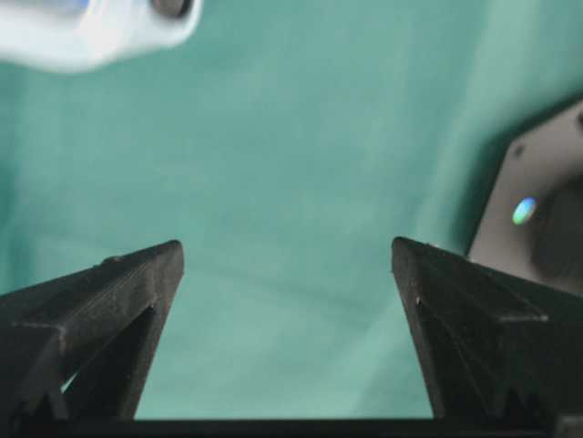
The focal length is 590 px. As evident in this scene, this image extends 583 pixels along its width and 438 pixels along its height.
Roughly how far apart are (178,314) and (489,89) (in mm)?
255

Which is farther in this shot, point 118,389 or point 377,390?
point 377,390

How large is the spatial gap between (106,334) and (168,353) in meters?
0.329

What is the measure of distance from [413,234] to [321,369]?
120mm

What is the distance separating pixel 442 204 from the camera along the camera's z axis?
0.387 m

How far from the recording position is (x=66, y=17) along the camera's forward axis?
0.211m

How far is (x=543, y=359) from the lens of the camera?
8.1cm

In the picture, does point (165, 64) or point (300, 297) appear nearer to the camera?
point (165, 64)

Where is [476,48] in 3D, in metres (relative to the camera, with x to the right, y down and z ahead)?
(0.113, -0.107, 0.355)

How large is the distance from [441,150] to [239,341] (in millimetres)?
192

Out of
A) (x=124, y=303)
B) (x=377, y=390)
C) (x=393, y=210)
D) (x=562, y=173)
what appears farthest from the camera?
(x=377, y=390)

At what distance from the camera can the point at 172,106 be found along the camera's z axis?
37.2cm

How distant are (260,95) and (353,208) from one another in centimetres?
9.4

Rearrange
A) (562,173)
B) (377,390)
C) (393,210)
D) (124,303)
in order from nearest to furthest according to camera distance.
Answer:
(124,303) < (562,173) < (393,210) < (377,390)

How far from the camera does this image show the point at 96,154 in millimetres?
383

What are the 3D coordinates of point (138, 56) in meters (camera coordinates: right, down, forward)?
(-0.092, -0.104, 0.363)

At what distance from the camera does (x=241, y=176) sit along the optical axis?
0.385m

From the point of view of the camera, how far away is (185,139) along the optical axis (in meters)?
0.378

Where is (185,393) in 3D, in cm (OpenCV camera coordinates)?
(-7.6, 12.4, 44.0)

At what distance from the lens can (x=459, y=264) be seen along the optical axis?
123 mm

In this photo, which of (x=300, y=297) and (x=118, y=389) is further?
(x=300, y=297)

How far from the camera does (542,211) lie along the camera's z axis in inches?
14.43
